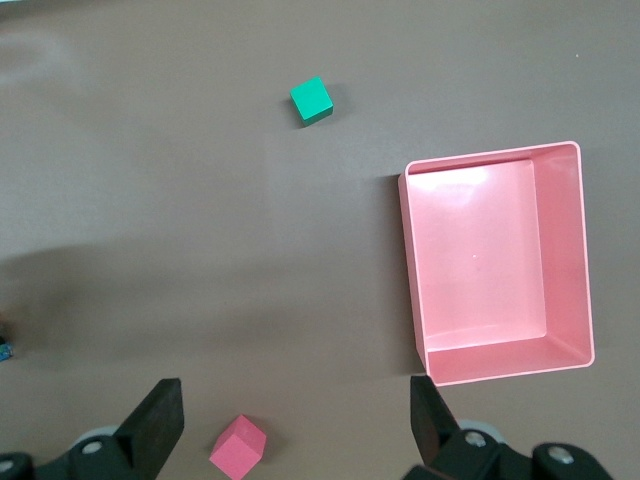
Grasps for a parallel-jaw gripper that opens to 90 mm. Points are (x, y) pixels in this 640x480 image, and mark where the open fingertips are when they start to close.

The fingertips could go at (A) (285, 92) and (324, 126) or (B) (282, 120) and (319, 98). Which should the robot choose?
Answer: A

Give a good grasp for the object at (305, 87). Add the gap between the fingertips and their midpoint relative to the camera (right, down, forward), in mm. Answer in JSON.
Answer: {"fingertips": [[292, 114], [331, 92]], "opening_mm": 69, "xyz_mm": [-16, -211, 590]}

